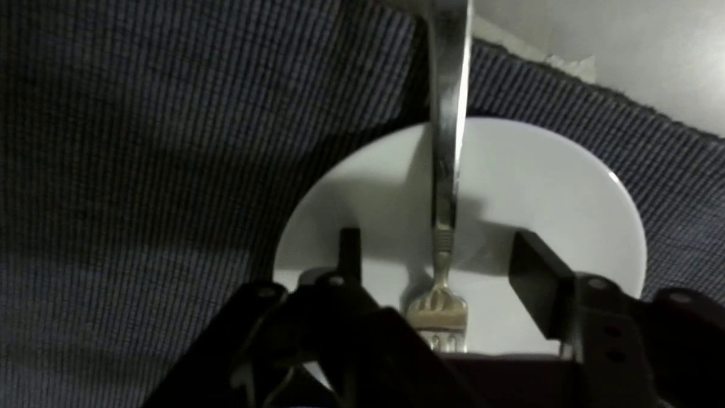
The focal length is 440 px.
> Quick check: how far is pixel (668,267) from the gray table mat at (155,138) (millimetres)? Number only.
204
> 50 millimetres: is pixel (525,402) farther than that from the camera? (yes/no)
yes
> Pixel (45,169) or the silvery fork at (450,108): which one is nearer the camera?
silvery fork at (450,108)
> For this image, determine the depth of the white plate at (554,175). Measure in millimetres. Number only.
152
